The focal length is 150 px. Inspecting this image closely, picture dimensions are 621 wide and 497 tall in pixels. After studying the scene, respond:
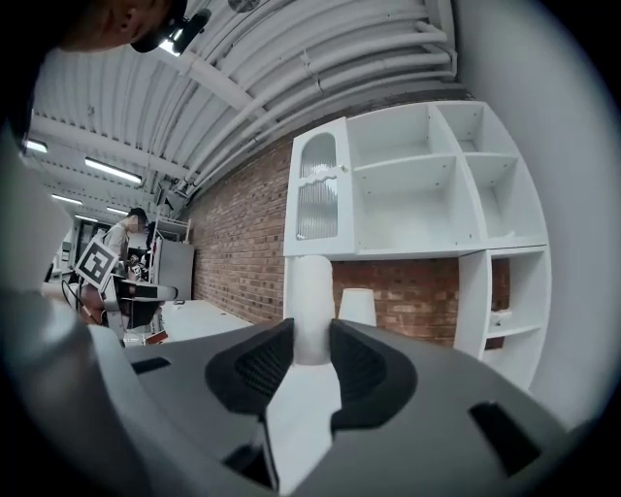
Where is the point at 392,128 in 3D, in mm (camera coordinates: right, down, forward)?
(402, -599, 556)

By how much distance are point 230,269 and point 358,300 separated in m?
1.335

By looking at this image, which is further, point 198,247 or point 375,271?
point 198,247

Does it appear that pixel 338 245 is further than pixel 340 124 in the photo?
No

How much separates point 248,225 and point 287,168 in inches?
24.83

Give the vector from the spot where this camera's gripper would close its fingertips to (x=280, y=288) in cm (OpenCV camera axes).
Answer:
(-21.3, 23.5, 89.4)

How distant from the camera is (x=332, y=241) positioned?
19.59 inches

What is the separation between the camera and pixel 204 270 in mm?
1741

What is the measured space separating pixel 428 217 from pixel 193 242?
10.068ft

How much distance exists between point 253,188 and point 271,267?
857 millimetres

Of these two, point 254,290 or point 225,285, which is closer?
point 254,290

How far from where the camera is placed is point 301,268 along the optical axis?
0.122m

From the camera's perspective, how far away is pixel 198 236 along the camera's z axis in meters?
2.061

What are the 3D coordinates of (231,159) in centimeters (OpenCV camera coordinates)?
(-99.7, -109.5, 151.5)

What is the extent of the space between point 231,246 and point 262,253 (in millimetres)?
525

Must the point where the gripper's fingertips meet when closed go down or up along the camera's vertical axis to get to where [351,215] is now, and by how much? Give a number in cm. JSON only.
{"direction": "up", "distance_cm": 16.4}

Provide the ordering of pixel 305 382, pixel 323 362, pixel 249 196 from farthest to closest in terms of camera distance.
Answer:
pixel 249 196, pixel 305 382, pixel 323 362

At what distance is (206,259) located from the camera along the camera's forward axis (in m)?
1.743

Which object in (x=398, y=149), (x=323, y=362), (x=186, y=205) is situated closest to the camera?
(x=323, y=362)

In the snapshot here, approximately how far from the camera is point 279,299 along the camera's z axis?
99.1cm

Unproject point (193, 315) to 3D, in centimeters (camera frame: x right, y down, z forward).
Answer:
(-109.0, 62.5, 105.8)

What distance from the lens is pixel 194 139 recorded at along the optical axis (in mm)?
1482

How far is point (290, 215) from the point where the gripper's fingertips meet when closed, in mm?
550

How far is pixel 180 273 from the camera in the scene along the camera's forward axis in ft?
5.578

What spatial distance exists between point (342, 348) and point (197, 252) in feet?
8.673

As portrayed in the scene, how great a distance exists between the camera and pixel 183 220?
113.23 inches

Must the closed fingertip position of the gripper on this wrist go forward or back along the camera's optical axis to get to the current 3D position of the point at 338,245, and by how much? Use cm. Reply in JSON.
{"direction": "forward", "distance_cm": 37.7}
